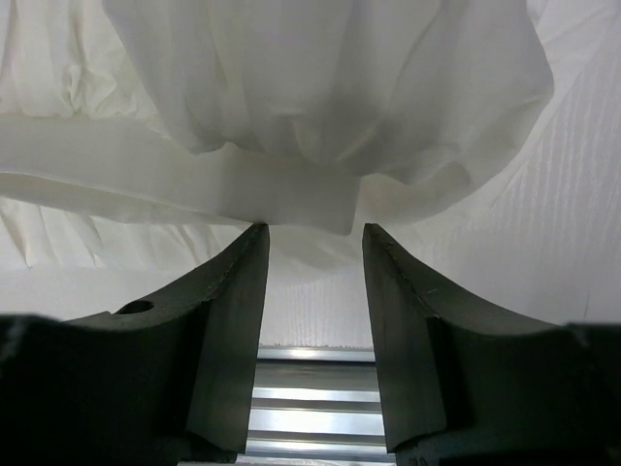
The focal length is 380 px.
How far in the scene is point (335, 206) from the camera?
17.7 centimetres

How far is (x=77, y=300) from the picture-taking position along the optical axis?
219 mm

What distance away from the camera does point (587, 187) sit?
0.608ft

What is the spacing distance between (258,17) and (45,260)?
0.170 m

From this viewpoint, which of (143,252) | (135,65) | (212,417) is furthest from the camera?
(143,252)

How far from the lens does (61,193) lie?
177 millimetres

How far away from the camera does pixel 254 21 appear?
0.144m

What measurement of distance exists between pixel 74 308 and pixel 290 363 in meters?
0.132

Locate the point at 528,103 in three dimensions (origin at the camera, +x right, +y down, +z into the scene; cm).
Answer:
(9.2, -5.7, 16.3)

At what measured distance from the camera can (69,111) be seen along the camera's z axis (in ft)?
0.511

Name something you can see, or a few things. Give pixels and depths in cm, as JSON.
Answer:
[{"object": "white skirt", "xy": [292, 106], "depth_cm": 15.5}, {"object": "waistband", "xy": [292, 200], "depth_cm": 17.4}]

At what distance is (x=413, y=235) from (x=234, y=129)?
100mm

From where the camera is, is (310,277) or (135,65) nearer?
(135,65)

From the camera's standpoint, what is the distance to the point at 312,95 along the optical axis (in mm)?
152

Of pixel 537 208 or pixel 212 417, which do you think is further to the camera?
pixel 537 208

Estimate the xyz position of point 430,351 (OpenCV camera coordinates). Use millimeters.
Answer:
(21, 21, 69)

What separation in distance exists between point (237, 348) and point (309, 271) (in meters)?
0.097

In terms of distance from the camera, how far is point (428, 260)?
201mm
